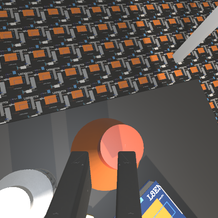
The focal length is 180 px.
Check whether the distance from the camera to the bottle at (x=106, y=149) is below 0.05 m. no
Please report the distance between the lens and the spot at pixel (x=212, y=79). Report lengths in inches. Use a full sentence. The estimated depth of the spot at pixel (x=212, y=79) from the camera is 63 in.
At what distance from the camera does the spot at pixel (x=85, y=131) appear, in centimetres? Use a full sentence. In this image, the depth of the spot at pixel (x=85, y=131) is roughly 16 cm.
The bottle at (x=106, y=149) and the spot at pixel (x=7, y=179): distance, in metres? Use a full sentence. Measured point to point, the bottle at (x=106, y=149) and the spot at pixel (x=7, y=179) are 0.12 m apart.
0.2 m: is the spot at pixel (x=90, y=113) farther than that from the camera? yes
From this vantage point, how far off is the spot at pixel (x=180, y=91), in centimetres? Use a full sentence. The camera sees the spot at pixel (x=180, y=91) at a depth of 36 cm.
